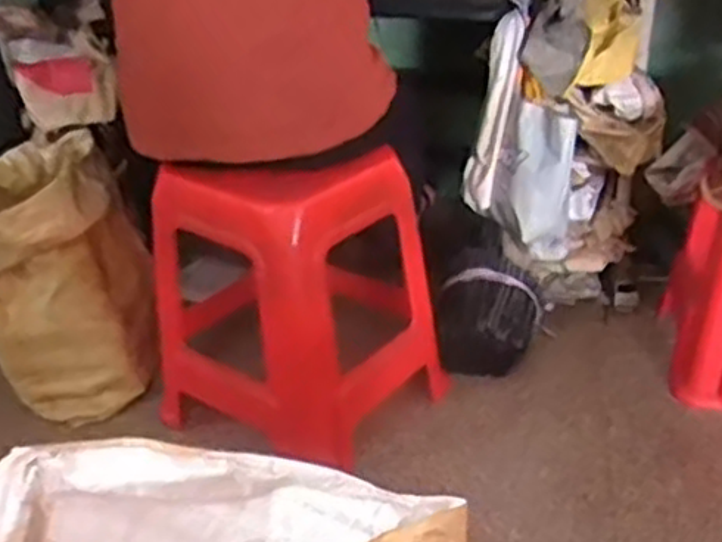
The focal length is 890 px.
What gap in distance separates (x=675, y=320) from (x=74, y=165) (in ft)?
3.88

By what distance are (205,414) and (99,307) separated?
28.3 centimetres

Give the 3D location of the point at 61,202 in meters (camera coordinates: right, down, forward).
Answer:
(-0.478, -0.105, 1.555)

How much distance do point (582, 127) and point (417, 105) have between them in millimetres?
374

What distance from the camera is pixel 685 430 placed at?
1549mm

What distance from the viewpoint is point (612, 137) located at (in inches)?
73.96

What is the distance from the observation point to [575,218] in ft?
6.24

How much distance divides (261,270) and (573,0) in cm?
80.5

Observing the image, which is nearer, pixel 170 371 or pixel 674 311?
pixel 170 371

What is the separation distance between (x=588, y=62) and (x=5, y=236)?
3.672 ft

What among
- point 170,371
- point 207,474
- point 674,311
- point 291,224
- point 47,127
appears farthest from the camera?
point 47,127

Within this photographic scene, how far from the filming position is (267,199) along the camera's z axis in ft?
4.41

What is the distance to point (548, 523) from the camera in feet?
4.45

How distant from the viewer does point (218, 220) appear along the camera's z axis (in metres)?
1.37

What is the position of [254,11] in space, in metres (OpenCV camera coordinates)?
(-0.146, -0.371, 1.364)

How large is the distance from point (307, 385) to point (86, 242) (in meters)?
0.54

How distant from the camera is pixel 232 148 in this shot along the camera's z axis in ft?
4.63

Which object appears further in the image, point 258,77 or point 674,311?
point 674,311

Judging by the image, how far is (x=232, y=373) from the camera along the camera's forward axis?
1.50m

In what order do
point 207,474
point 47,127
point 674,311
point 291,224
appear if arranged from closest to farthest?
point 207,474
point 291,224
point 674,311
point 47,127

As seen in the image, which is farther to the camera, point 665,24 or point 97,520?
point 665,24

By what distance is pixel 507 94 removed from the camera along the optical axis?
1.78m

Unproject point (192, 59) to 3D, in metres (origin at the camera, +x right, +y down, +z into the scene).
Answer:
(-0.235, -0.300, 1.371)
